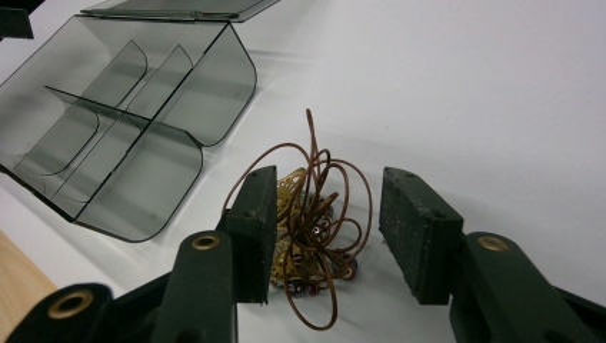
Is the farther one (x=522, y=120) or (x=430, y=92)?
(x=430, y=92)

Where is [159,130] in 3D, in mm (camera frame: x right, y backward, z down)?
(-68, -147, -20)

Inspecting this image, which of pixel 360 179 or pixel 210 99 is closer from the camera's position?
pixel 360 179

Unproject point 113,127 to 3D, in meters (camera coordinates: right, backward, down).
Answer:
(-0.136, -0.223, -0.032)

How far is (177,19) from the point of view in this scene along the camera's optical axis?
0.603 feet

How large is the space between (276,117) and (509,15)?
0.136 meters

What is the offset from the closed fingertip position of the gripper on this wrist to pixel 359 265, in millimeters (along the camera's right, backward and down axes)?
(14, -13, 29)

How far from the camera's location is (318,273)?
12.4cm

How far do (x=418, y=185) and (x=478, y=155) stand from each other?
66 millimetres

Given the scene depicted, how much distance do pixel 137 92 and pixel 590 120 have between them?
27.4 cm

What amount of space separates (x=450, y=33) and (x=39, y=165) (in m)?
0.298

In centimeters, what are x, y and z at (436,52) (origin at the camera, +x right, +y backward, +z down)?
(7.3, -16.7, -6.5)

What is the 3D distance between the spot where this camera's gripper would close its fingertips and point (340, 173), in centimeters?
3.9

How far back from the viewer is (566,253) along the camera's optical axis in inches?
4.09

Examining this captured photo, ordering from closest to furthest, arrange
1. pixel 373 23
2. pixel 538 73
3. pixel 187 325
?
pixel 187 325 → pixel 538 73 → pixel 373 23

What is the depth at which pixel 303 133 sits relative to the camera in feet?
0.557

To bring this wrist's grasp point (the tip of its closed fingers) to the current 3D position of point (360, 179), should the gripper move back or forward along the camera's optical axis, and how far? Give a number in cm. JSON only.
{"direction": "forward", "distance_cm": 3.2}

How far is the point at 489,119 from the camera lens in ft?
0.451

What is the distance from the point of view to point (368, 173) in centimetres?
14.5

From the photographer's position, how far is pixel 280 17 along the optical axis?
233 mm

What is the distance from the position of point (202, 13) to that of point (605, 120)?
196 millimetres

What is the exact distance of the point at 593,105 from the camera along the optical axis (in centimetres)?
12.5

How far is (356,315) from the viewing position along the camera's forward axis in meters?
0.117

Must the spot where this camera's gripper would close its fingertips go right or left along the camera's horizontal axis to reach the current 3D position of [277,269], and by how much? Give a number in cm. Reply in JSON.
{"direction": "left", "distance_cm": 1.9}

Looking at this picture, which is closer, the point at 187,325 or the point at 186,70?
the point at 187,325

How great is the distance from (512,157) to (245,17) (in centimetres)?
14.8

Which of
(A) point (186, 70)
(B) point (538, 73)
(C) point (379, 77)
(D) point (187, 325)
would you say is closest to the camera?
(D) point (187, 325)
